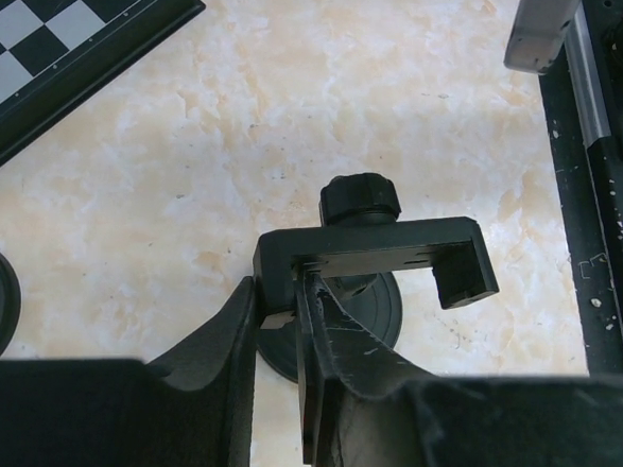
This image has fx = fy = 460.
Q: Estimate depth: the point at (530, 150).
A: 38.6 cm from the camera.
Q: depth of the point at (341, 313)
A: 11.2 cm.
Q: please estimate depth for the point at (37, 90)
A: Roughly 33.7 cm.
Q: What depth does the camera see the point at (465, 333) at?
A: The point at (465, 333) sits about 34.3 cm away.
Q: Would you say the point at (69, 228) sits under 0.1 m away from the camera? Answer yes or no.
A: no
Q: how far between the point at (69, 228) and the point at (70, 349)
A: I'd say 9.2 cm.
